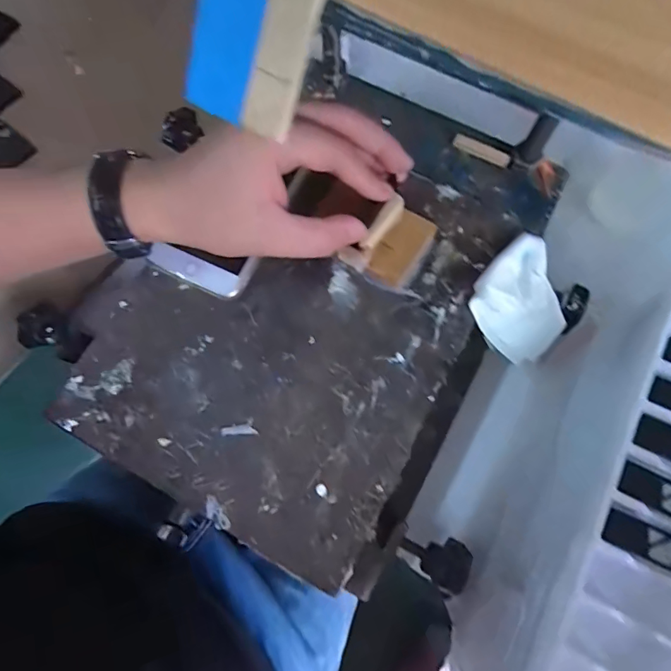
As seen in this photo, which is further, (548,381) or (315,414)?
(548,381)

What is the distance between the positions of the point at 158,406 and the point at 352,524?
0.503ft

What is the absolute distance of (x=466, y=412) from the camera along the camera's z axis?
0.389 metres

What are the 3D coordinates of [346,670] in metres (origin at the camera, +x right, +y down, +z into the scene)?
(0.023, 0.703, 0.949)

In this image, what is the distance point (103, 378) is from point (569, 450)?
339 millimetres

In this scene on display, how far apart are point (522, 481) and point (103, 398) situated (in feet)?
1.032

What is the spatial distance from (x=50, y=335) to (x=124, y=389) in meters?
0.089

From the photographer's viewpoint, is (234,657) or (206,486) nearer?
(206,486)

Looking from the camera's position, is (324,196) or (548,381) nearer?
(324,196)

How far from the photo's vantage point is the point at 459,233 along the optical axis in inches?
13.39

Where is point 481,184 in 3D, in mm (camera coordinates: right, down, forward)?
(132, -136, 409)

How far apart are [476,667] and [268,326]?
26.7 centimetres

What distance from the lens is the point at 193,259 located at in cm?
32.8

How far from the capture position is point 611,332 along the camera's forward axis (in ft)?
1.162

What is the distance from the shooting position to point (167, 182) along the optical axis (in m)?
0.260

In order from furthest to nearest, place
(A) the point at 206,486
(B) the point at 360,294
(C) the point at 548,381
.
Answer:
(C) the point at 548,381 > (B) the point at 360,294 > (A) the point at 206,486

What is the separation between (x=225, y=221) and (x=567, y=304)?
0.252m

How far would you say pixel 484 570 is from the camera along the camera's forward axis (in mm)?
330

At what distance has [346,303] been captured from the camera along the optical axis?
0.330 m

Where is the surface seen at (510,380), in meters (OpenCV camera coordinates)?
(0.154, 0.040, 0.398)

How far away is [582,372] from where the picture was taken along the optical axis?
362 mm

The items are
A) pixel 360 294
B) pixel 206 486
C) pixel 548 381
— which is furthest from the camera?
pixel 548 381

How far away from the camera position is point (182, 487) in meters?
0.298
